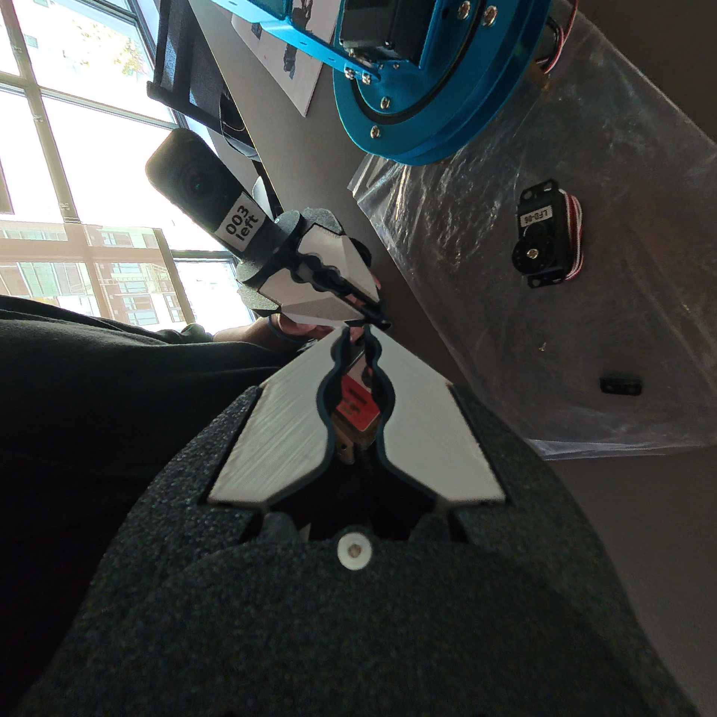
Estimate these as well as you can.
Under 30 cm from the camera, pixel <620, 369>? Answer yes or no. yes
Could you estimate how far pixel <274, 67> is from the camera? A rough figure will do. 35 cm.
Distance from camera to pixel <656, 310>: does it exceed 33 cm? Answer yes or no. no
Would you say pixel <381, 318> is behind pixel <628, 565>, depth-wise, from the camera's view? Answer yes or no. no
